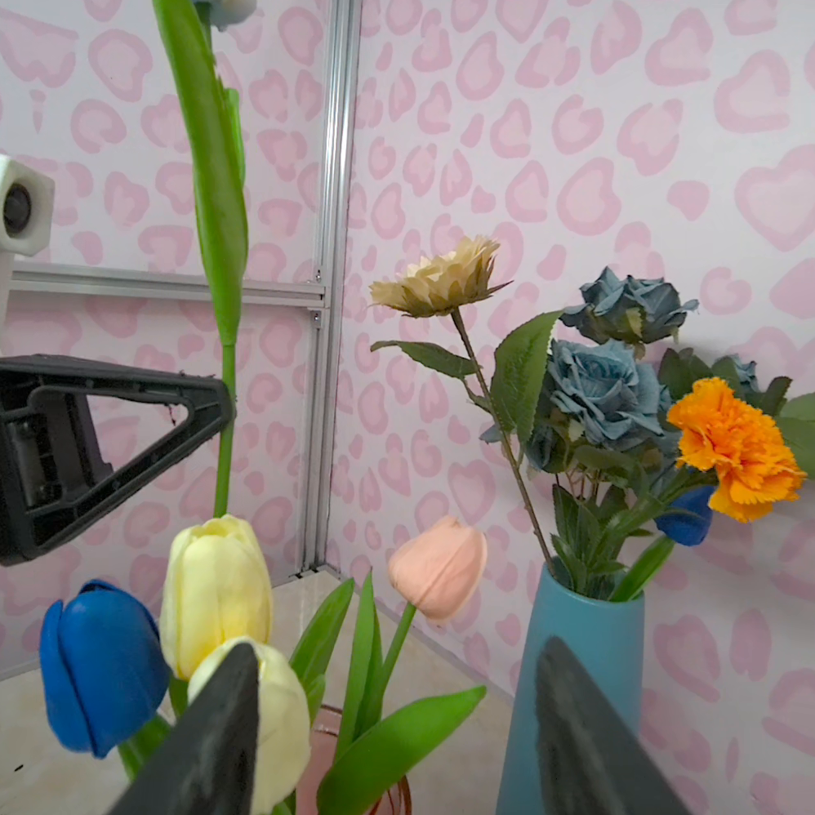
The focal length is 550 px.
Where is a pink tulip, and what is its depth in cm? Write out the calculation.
Position in the image: (439, 564)
Edges: (409, 602), (472, 527)
Span in pixels = √((472 − 409)² + (602 − 527)²) = 98 px
Physical span ≈ 4.0 cm
Distance from the camera = focal length × physical span / span in pixels = 550 × 4.0 / 98 = 22.4 cm
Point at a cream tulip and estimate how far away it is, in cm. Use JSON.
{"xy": [282, 696], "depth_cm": 13.3}
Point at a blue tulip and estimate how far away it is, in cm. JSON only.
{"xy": [102, 663], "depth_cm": 15.9}
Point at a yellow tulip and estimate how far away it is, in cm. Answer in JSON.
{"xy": [216, 605], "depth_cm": 15.1}
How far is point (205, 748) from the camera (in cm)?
7.0
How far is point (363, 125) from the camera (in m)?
0.815
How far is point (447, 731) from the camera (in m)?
0.216
